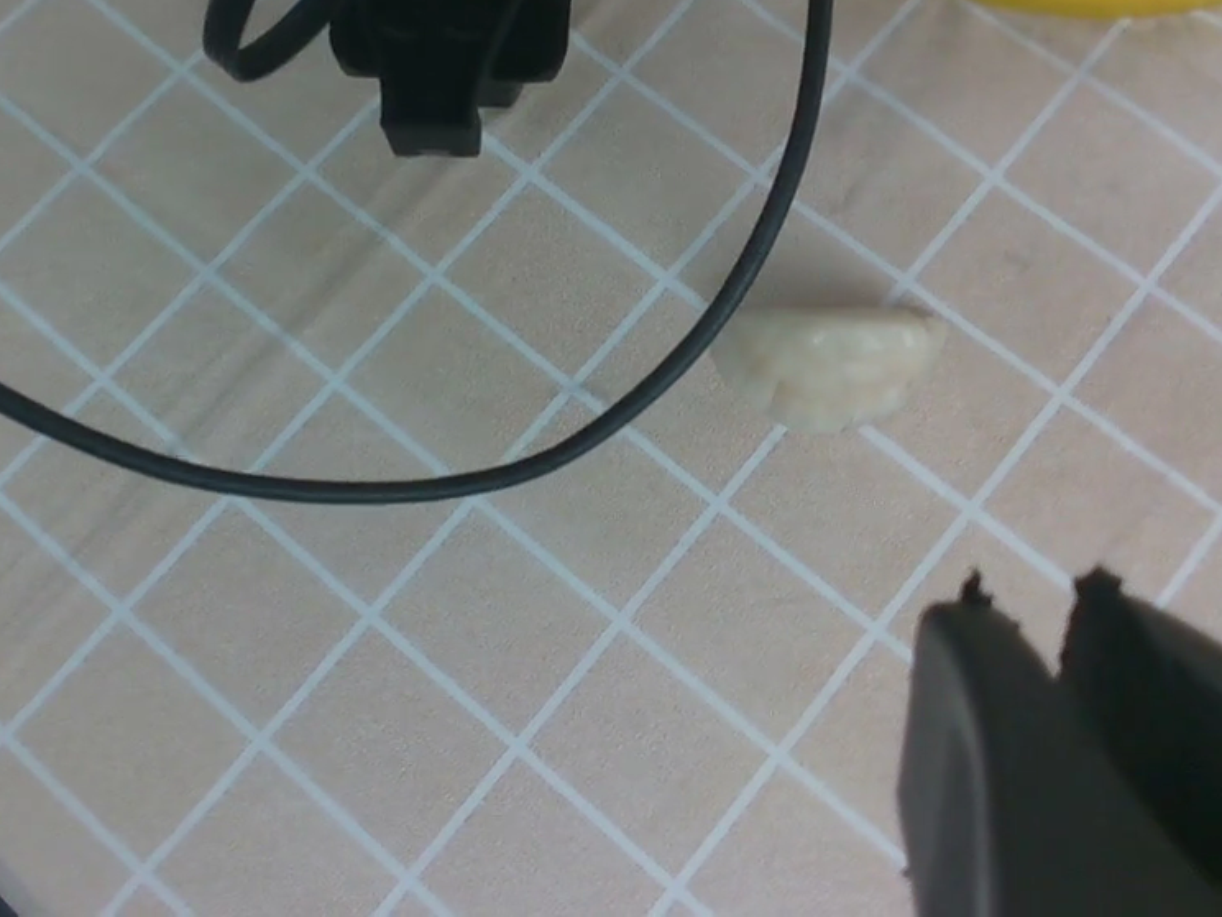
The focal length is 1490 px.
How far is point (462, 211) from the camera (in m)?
0.413
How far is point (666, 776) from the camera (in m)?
0.364
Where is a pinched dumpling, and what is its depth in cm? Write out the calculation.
Pixel: (825, 364)
Edges: (716, 369), (928, 369)
Size in pixels = 928 − 716 = 212 px
Real size ≈ 5.3 cm
Distance from the camera = focal length × real size ÷ size in pixels = 1490 × 5.3 ÷ 212 = 37.2 cm
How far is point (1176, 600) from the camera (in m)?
0.373
